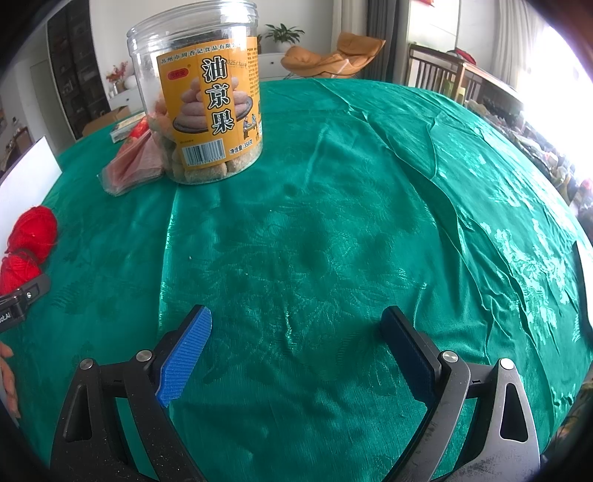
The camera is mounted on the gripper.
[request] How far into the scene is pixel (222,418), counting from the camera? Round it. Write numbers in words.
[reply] Eight centimetres
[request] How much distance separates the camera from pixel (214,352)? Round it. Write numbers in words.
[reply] Ten centimetres
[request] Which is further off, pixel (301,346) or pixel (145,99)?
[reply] Pixel (145,99)
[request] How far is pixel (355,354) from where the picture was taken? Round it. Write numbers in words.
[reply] Ten centimetres
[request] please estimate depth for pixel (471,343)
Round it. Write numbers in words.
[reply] Nine centimetres
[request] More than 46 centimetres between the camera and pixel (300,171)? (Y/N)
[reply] N
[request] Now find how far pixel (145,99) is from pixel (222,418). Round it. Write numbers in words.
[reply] Twenty-two centimetres
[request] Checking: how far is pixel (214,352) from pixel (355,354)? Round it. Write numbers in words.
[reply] Seven centimetres
